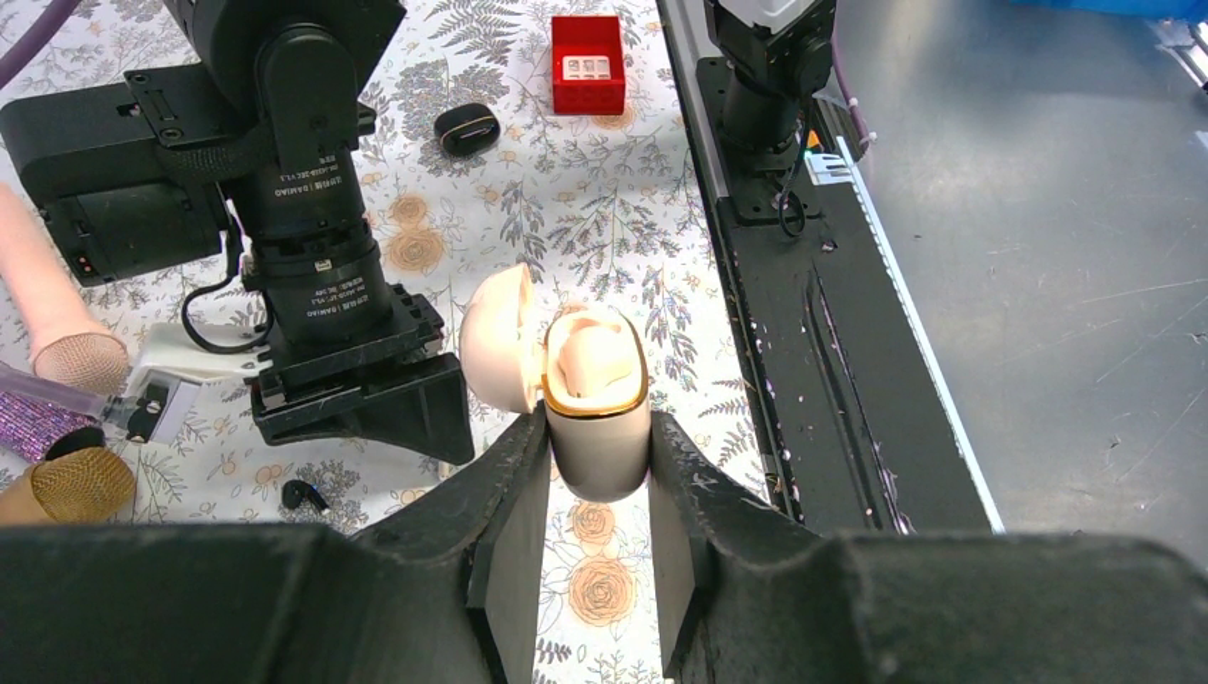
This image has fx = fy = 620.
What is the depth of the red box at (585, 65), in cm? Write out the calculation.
Actual size ≈ 6.5 cm
Opposite edges: (553, 65), (624, 65)
Size in the image = 624 - 553 = 71 px
Distance = focal length * actual size / size in the image = 620 * 6.5 / 71 = 56.8 cm
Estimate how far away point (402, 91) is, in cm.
56.5
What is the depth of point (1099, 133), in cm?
56.3
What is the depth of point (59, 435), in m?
0.366
